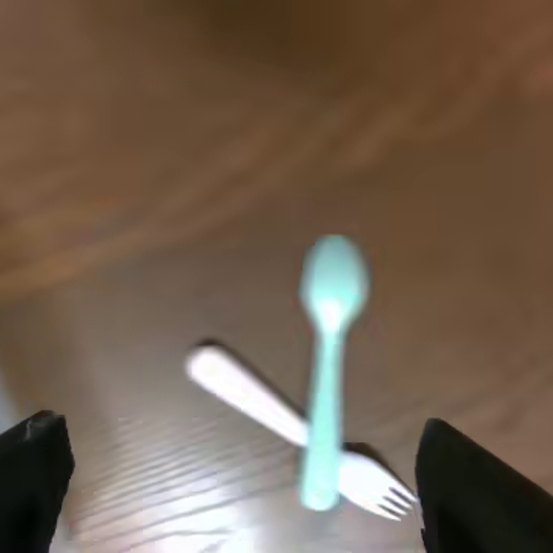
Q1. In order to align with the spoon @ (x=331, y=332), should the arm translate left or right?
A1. right

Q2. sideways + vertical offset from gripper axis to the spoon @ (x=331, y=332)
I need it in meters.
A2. right: 0.054 / down: 0.081

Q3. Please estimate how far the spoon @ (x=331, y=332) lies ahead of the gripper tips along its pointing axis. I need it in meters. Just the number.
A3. 0.180

